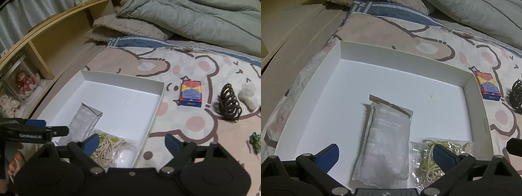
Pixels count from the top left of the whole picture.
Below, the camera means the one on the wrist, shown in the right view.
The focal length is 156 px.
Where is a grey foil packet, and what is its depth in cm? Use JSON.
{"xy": [386, 143], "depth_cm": 22.2}
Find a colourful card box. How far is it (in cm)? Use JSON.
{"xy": [488, 87], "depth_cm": 33.9}
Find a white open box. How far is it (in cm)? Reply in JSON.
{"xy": [405, 61], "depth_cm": 32.5}
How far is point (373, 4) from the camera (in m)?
0.476
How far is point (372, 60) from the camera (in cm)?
33.3
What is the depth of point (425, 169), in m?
0.205
